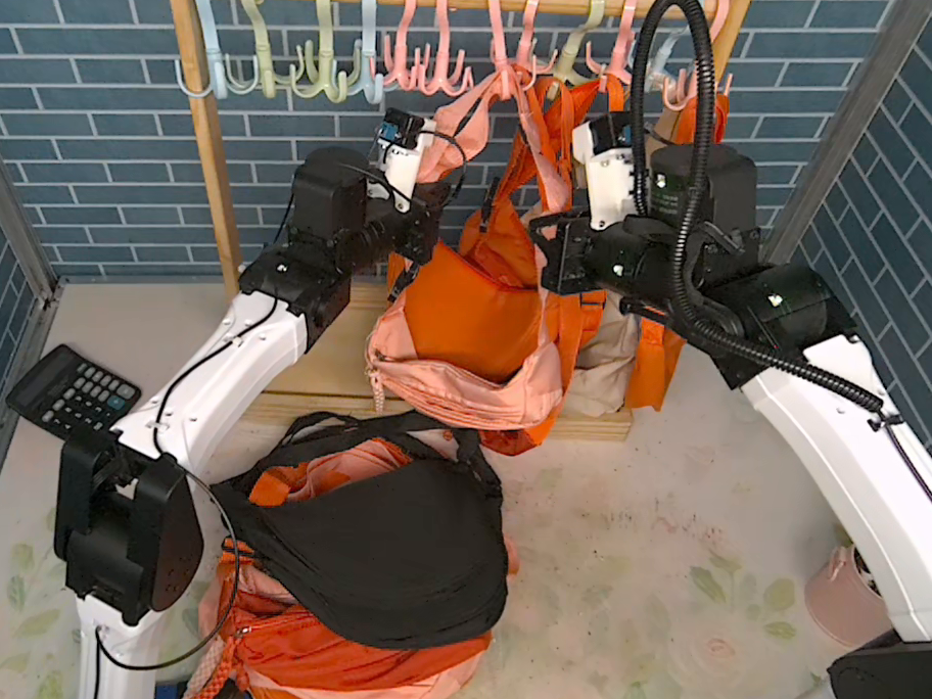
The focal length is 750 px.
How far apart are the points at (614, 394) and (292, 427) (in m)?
0.423
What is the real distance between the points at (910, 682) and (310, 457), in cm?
64.8
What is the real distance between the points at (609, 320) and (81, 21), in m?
0.753
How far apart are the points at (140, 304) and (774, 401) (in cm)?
99.7
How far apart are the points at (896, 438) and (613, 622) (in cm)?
51.0
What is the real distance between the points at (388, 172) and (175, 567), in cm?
40.6
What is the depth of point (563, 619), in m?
0.887
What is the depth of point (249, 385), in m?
0.600
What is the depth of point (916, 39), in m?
0.927
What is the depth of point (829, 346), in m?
0.480
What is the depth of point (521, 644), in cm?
87.1
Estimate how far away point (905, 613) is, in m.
0.445
